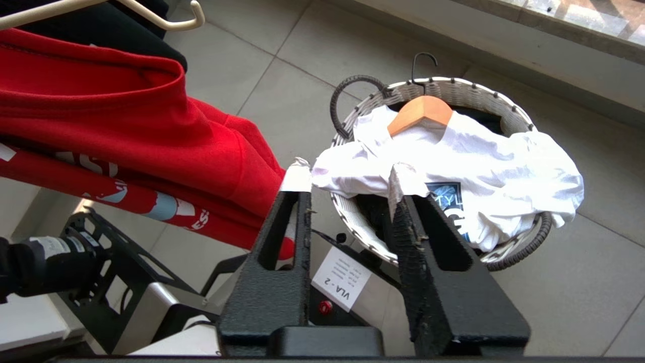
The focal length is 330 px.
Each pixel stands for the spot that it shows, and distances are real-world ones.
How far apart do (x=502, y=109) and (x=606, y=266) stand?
49.0 cm

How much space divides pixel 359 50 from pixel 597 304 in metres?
0.935

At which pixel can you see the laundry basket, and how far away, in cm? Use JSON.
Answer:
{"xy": [453, 87], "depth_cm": 60.3}

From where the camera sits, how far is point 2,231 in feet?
4.452

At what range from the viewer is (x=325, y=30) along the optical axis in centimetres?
113.0

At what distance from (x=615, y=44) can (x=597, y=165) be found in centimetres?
32.2

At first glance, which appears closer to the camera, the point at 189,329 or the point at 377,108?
the point at 189,329

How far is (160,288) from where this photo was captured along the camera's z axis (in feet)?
1.569

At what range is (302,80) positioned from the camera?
1.117 meters

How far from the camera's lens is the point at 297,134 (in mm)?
1081

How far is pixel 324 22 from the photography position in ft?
3.734

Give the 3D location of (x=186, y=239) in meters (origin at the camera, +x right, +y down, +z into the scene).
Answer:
(-0.496, 0.207, 1.158)

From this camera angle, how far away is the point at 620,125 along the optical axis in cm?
77.3

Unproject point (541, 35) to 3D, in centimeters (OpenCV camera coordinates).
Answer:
(45.0, -30.6, 67.2)

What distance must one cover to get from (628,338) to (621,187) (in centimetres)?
33.4

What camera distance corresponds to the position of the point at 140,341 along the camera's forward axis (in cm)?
47.0

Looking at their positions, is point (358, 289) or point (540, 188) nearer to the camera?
point (540, 188)

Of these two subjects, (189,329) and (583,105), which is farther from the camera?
(583,105)
